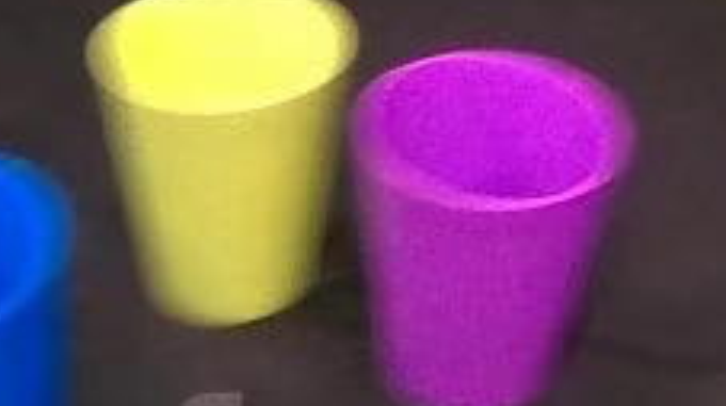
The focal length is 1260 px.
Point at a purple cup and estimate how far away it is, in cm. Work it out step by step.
Location: (490, 151)
Opposite edges: (403, 401), (519, 52)
Size in the image = √((519 − 403)² + (401 − 52)²) = 368 px
Physical size ≈ 9.8 cm
Depth = focal length × physical size ÷ size in the image = 1260 × 9.8 ÷ 368 = 33.6 cm
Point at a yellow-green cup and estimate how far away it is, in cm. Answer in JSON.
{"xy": [222, 71], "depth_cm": 36.4}
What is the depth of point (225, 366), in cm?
34.5
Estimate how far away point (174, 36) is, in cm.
35.5
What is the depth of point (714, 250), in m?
0.398
